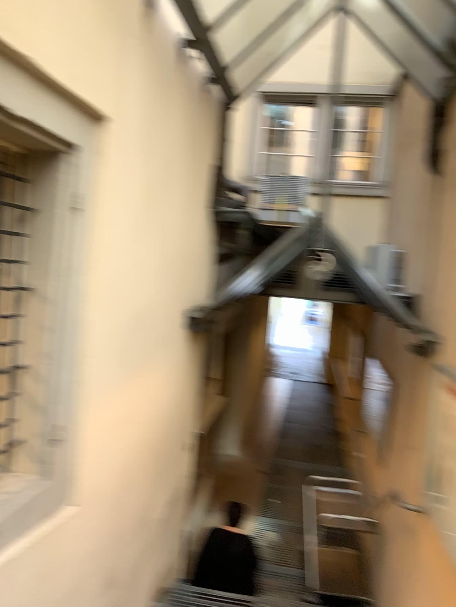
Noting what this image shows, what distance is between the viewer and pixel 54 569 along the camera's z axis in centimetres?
221

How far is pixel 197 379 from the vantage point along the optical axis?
450 cm

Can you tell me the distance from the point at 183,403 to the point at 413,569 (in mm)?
1973

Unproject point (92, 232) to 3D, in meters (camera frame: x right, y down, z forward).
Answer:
(-0.60, -0.31, 2.25)

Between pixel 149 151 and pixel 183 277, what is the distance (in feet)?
3.76

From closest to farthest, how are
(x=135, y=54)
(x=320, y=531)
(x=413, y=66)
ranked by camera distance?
1. (x=135, y=54)
2. (x=413, y=66)
3. (x=320, y=531)

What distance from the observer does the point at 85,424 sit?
2.40 meters

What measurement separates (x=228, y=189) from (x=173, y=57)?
1.36m

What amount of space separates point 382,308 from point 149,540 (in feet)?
8.34

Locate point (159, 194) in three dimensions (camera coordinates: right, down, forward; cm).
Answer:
(-42, -65, 305)

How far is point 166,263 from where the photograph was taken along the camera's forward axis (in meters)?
3.33

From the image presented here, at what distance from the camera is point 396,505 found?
11.4 feet

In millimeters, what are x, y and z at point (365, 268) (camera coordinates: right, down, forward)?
(1213, -300, 4500)

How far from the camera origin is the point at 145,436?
3.26 metres

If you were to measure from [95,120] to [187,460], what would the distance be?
3.00 m

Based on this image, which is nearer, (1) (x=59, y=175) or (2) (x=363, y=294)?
(1) (x=59, y=175)

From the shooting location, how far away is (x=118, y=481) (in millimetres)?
2881

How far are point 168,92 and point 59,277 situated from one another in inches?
59.0

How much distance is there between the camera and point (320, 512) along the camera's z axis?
449 centimetres

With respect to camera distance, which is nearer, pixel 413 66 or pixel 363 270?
pixel 413 66

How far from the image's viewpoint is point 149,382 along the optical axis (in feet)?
10.7

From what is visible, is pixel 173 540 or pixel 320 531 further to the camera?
pixel 320 531

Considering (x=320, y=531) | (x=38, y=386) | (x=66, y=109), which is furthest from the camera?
(x=320, y=531)
